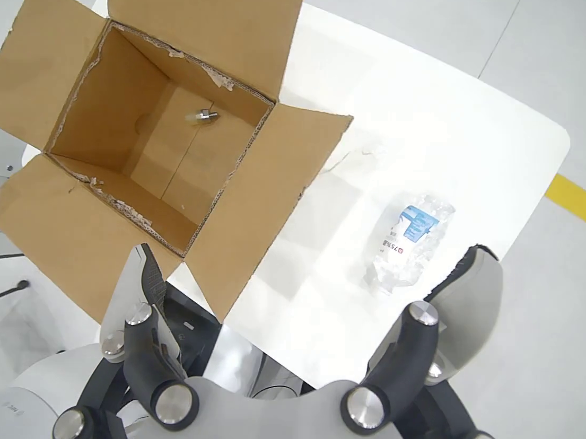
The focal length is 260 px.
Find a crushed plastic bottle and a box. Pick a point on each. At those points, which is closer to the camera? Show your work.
Crushed plastic bottle: at (410, 244), depth ≈ 37.4 cm
Box: at (198, 30), depth ≈ 30.7 cm
Depths: 30.7 < 37.4
Closer to the camera: box
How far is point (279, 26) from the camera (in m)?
0.26
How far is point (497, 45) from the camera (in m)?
0.93
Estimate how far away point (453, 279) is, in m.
0.08
